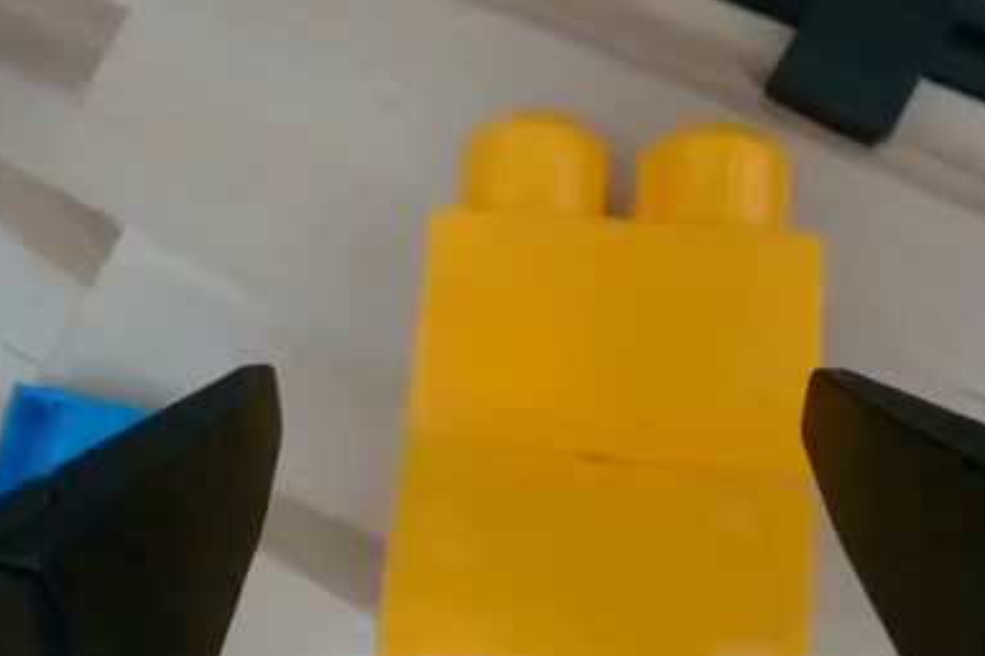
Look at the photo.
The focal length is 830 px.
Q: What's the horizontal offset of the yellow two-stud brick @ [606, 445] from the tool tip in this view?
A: 1.1 cm right
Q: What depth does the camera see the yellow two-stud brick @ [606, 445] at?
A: 13.3 cm
